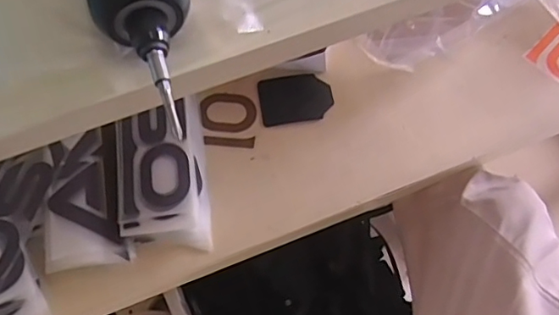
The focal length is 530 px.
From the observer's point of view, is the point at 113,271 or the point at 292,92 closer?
the point at 113,271

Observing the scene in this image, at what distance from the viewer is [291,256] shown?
733 mm

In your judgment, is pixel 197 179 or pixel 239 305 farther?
pixel 239 305

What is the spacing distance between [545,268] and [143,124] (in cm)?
41.9

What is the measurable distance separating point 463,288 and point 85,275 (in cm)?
36.9

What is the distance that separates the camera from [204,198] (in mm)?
558

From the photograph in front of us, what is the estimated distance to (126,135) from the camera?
0.566 metres

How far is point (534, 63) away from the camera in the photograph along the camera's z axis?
626 millimetres

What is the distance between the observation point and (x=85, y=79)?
8.21 inches

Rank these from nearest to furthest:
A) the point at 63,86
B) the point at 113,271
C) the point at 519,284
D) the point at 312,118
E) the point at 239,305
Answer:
1. the point at 63,86
2. the point at 519,284
3. the point at 113,271
4. the point at 312,118
5. the point at 239,305

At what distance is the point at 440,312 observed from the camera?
50.5 cm

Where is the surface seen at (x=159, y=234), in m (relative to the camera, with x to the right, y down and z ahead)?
(-0.122, 0.078, 0.542)

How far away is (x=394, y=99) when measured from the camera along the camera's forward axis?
24.42 inches

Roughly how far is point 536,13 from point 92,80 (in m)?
0.592

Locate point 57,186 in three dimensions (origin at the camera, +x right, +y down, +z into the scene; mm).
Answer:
(-232, 30, 554)

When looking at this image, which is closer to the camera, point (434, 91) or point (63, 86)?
point (63, 86)

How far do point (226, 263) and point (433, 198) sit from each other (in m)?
0.264

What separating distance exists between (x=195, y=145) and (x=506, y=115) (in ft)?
1.171

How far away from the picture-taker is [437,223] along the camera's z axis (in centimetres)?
59.5

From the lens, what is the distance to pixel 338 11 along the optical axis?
22.2 centimetres

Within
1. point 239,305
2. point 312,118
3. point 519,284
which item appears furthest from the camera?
point 239,305

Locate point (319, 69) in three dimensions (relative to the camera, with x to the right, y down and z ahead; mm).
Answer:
(47, -104, 627)
